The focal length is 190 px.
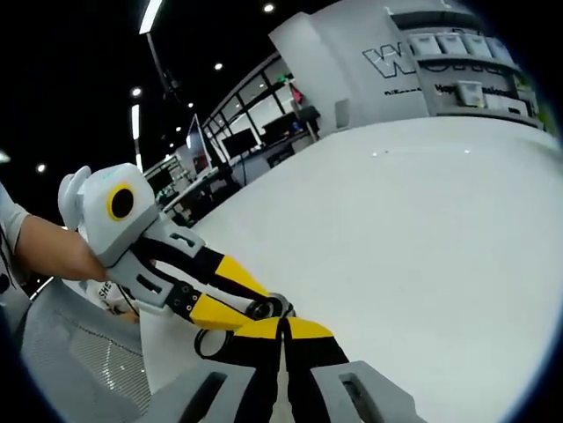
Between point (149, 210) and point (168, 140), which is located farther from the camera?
point (168, 140)

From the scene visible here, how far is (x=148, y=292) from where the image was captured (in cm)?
10.7

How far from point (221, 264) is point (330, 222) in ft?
0.49

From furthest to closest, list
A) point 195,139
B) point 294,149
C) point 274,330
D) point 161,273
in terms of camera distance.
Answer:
point 294,149 > point 195,139 > point 161,273 > point 274,330

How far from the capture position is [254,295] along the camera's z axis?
0.14 meters

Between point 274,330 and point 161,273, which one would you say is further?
point 161,273

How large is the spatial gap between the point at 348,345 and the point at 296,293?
73 mm

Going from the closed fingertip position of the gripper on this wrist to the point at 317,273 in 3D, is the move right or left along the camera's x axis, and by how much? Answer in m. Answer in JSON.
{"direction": "right", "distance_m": 0.029}

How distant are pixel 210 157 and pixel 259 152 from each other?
1583 mm

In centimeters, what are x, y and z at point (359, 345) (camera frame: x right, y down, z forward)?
(5.1, 8.1, 9.8)

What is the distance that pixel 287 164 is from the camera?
716 millimetres

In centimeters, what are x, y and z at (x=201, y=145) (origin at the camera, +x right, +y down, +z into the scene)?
(-32.5, -31.3, 64.2)

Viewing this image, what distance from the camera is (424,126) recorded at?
1.556ft

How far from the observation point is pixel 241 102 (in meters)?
3.38

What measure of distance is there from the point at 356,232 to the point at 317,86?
8.016 ft

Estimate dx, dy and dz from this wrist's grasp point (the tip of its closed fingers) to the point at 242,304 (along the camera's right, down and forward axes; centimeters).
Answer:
(-4.6, 2.1, 5.4)

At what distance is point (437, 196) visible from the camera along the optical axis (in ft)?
0.58

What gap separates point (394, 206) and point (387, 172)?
0.12 meters

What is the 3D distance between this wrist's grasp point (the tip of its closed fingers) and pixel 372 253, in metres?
0.10

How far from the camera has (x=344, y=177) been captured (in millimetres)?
350

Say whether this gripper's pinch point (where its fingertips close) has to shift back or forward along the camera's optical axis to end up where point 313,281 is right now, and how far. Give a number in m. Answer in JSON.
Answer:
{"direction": "forward", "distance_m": 0.042}

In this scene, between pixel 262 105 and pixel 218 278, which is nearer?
pixel 218 278

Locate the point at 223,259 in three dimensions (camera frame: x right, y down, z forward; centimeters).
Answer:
(-5.1, 3.0, 15.2)

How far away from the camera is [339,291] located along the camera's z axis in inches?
5.73

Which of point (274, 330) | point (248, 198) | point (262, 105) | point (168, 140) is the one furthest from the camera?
point (168, 140)

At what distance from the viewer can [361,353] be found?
0.09 metres
